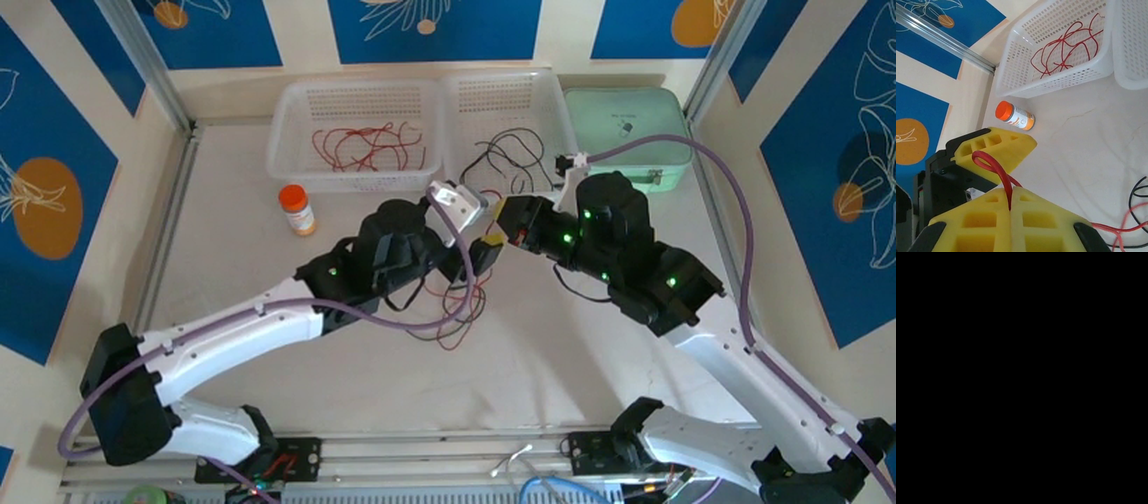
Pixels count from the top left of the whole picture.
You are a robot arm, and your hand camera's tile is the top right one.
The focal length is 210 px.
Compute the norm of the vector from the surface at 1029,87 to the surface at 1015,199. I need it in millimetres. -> 432 millimetres
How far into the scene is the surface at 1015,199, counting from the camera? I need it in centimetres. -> 8.0 centimetres
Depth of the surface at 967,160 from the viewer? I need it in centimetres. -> 15.7 centimetres
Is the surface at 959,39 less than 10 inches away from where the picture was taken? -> no
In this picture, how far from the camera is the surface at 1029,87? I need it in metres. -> 0.495 metres
